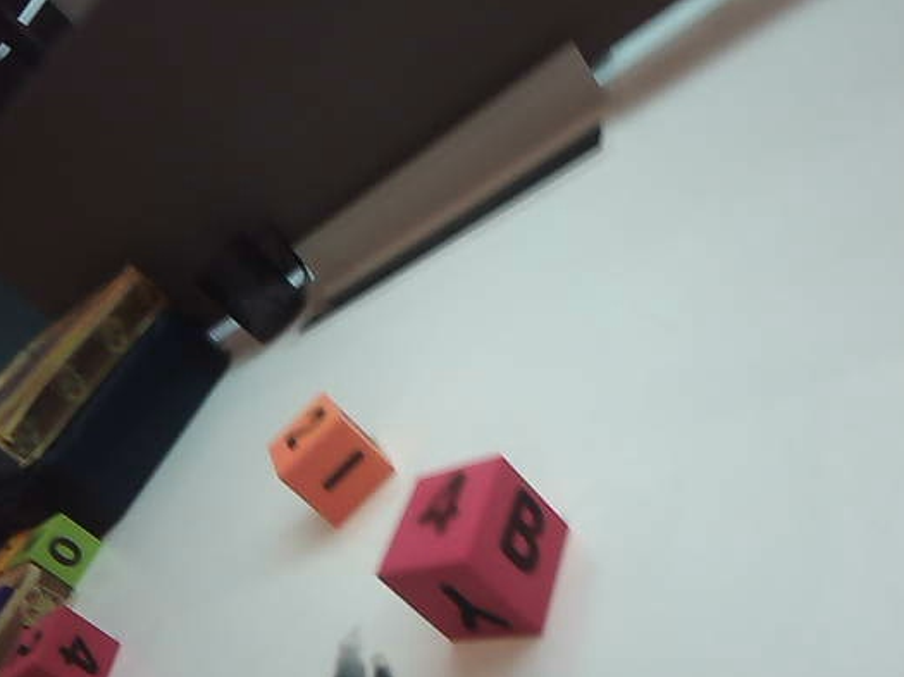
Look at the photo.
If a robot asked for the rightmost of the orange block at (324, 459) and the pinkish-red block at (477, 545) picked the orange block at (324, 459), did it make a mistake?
Yes
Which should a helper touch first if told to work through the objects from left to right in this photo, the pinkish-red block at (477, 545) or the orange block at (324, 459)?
The orange block
